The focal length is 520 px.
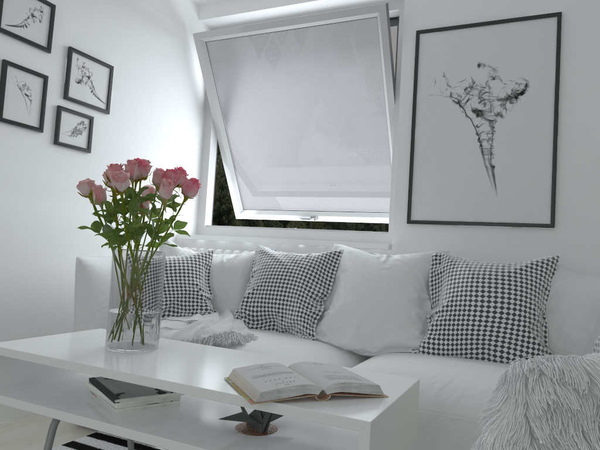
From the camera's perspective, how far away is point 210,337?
2130 mm

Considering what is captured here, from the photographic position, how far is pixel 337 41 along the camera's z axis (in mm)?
3059

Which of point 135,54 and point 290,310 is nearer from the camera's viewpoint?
point 290,310

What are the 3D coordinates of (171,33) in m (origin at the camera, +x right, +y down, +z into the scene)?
(-0.82, -1.21, 3.30)

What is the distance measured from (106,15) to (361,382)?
8.21 feet

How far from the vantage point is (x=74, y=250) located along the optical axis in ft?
8.77

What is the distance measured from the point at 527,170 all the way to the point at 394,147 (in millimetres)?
756

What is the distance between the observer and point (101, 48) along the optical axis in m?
2.79

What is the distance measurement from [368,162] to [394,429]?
2.29 metres

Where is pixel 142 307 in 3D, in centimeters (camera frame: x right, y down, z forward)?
(-48, 25, 157)

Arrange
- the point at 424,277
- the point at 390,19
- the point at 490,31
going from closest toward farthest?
the point at 424,277
the point at 490,31
the point at 390,19

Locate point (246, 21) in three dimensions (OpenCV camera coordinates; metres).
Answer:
(-0.36, -1.38, 3.52)

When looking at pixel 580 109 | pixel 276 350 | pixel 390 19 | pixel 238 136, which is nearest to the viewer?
pixel 276 350

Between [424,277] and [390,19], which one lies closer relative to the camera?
[424,277]

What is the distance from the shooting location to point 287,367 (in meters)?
1.34

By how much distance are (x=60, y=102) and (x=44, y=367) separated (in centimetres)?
141

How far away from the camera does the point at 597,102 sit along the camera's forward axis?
97.7 inches

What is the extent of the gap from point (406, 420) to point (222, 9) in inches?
118

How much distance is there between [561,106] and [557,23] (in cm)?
41

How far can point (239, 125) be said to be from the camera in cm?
359

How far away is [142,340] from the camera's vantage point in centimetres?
157

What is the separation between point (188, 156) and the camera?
350cm

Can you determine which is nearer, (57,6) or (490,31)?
(57,6)
